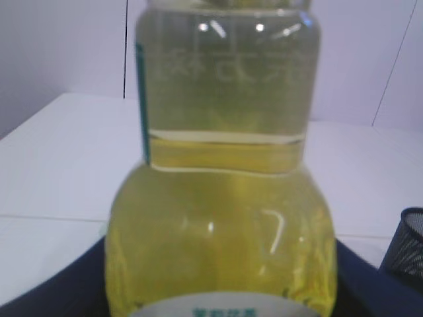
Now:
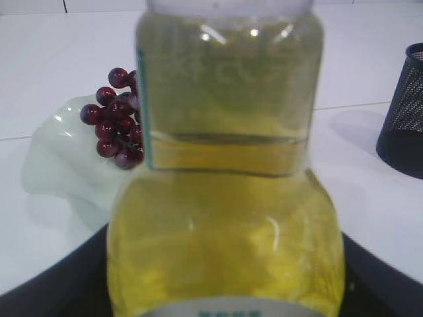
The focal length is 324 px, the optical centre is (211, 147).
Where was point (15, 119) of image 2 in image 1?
[71, 204]
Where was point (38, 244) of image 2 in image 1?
out of view
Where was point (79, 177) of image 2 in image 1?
hidden
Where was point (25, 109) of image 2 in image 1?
[80, 196]
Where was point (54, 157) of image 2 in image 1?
hidden
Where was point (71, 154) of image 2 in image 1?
hidden
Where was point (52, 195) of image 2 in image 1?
hidden
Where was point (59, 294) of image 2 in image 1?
on the gripper
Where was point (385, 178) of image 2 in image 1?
out of view
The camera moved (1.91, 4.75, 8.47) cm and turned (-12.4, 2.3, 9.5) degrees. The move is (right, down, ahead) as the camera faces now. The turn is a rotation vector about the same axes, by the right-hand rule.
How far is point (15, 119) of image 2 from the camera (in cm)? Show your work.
Match in image 1: (71, 204)
Lens distortion: small
With the camera's turn undone = (71, 204) rotated by (12.4, -2.3, -9.5) degrees = (64, 157)
Disparity in x = 64 - 15 = 49 px
Pixels from centre = 64 - 211 = -147 px
Depth = (focal length * move right - pixels from centre * move ahead) / disparity = (324 * 1.91 - (-147) * 8.47) / 49 = (618.84 - (-1245.09)) / 49 = 1863.93 / 49 = 38.0 cm
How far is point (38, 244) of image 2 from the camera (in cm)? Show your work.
Match in image 1: out of view, so can't triangulate
Estimated depth ~ 23.9 cm
